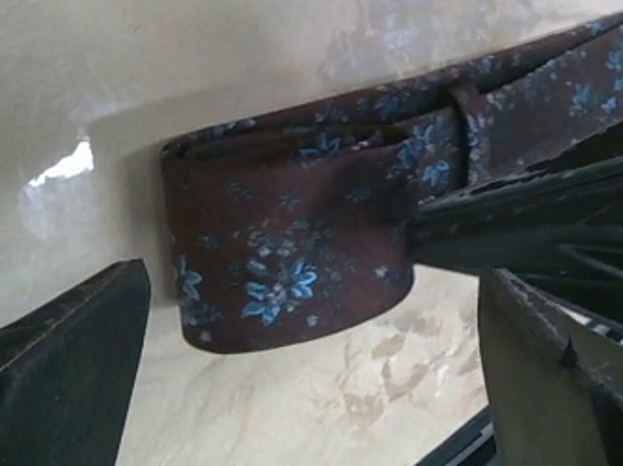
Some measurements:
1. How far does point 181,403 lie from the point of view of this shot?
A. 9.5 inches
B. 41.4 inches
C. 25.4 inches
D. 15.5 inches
A
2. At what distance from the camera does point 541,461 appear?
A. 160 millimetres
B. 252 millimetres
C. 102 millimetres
C
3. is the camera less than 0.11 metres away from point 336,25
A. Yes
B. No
B
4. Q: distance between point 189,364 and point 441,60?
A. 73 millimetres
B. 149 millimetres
B
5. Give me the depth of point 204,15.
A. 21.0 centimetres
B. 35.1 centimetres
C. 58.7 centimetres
A
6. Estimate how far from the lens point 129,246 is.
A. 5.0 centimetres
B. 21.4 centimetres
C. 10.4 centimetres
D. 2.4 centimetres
B
